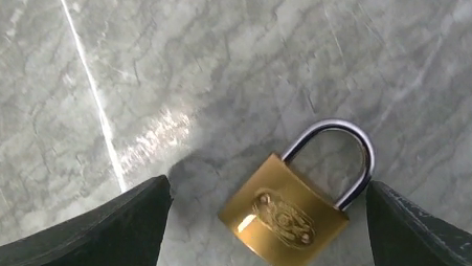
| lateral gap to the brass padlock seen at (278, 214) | 4 millimetres right |
